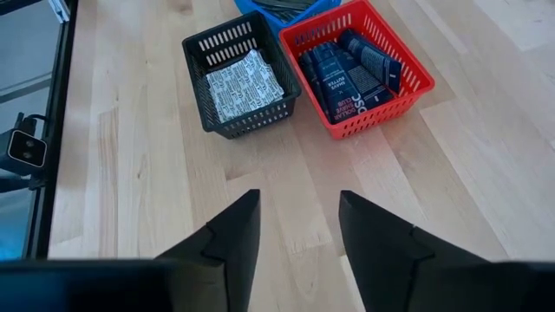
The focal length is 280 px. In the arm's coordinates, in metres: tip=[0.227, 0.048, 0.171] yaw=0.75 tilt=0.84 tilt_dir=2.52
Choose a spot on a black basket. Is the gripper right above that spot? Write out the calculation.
Black basket: pixel (238, 78)
Where the gripper would land: (329, 257)
Gap right in the image ≈ -0.099 m
Gap up in the image ≈ 0.226 m
Image right, in the arm's axes = (cos(yaw), sin(yaw)) = (cos(0.75), sin(0.75)) = (0.732, 0.682)
Image up, in the arm's axes = (-sin(yaw), cos(yaw)) = (-0.682, 0.732)
Move = gap right × image right + gap up × image up = -0.099 × (0.732, 0.682) + 0.226 × (-0.682, 0.732) = (-0.227, 0.098) m
New position = tip + move = (0.227, 0.048) + (-0.227, 0.098) = (0.000, 0.146) m
Length of the move = √((-0.227)² + 0.098²) = 0.247 m
Lined up (within 0.02 m)? 0.247 ≥ 0.02, so no
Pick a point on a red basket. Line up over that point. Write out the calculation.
Red basket: pixel (364, 70)
Where the gripper would land: (329, 257)
Gap right in the image ≈ 0.060 m
Gap up in the image ≈ 0.207 m
Image right, in the arm's axes = (cos(yaw), sin(yaw)) = (cos(0.75), sin(0.75)) = (0.732, 0.682)
Image up, in the arm's axes = (-sin(yaw), cos(yaw)) = (-0.682, 0.732)
Move = gap right × image right + gap up × image up = 0.060 × (0.732, 0.682) + 0.207 × (-0.682, 0.732) = (-0.097, 0.192) m
New position = tip + move = (0.227, 0.048) + (-0.097, 0.192) = (0.130, 0.240) m
Length of the move = √((-0.097)² + 0.192²) = 0.215 m
Lined up before moving (within 0.02 m)? 0.215 ≥ 0.02, so no
